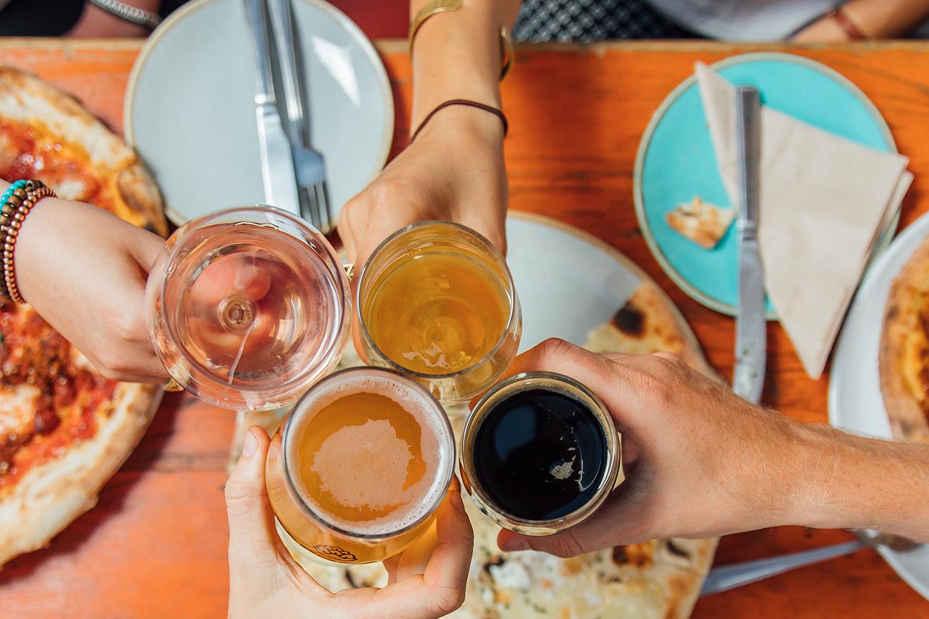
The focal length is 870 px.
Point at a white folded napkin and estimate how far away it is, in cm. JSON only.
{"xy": [807, 212], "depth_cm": 55.3}
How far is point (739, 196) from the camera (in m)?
0.551
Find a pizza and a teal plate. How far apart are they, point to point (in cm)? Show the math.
Pizza: pixel (547, 602), depth ~ 53.0 cm
Teal plate: pixel (697, 163), depth ~ 56.4 cm
Difference in the image plane ~ 29.3 cm
Depth difference = 56.4 - 53.0 = 3.4 cm
Straight-line distance = sqrt(difference in the image plane**2 + depth difference**2) = sqrt(29.3**2 + 3.4**2) = 29.5 cm
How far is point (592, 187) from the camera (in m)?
0.581
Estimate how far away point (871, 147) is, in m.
0.563
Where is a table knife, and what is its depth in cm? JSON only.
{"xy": [749, 254], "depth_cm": 54.9}
